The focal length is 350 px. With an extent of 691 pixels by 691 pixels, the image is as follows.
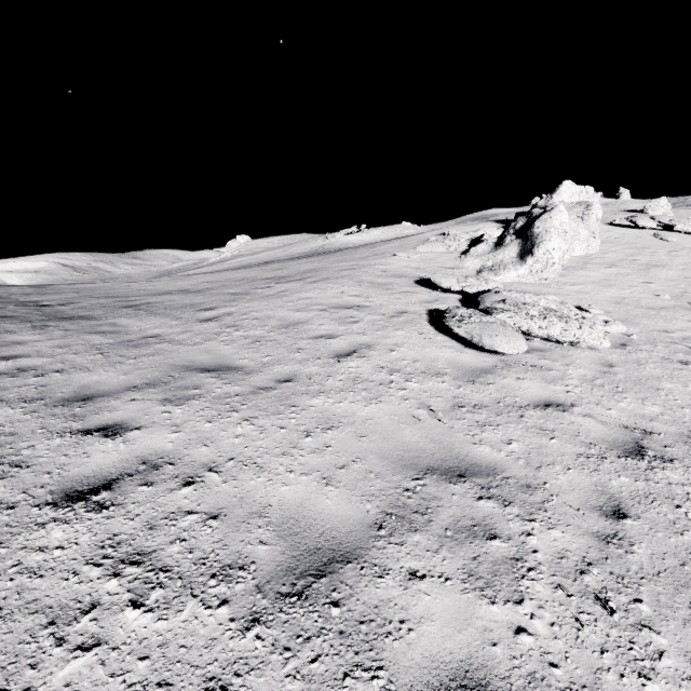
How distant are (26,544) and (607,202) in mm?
102266

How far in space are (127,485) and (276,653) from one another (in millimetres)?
2053

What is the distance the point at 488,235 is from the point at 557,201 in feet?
11.4

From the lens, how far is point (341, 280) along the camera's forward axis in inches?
447

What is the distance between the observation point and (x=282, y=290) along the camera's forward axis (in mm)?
10859

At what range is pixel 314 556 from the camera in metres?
2.63

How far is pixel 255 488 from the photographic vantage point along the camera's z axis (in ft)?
10.6

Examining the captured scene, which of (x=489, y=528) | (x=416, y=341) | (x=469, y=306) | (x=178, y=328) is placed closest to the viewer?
(x=489, y=528)

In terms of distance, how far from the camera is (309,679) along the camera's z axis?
1.94 m

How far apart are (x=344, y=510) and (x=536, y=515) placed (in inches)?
67.6

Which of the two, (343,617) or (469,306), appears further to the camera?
(469,306)

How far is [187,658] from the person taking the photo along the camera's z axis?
2.01 m

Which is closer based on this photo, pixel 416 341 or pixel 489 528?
pixel 489 528

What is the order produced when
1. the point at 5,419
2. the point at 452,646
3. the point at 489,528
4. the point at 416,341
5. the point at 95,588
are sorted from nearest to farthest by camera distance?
the point at 452,646
the point at 95,588
the point at 489,528
the point at 5,419
the point at 416,341

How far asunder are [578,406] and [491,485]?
8.46 ft

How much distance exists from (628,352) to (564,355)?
1.57 m

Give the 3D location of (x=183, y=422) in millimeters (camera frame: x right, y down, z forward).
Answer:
(-1971, 937, 4191)

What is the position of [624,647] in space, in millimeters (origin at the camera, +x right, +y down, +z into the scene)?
(1748, 1890, 2164)

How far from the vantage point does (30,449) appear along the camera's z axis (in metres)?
3.66

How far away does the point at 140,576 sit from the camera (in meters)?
2.43

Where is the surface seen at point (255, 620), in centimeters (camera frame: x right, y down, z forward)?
(-58, 175, 221)

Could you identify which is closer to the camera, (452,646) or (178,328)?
(452,646)

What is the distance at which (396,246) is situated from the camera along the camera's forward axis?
1744 cm
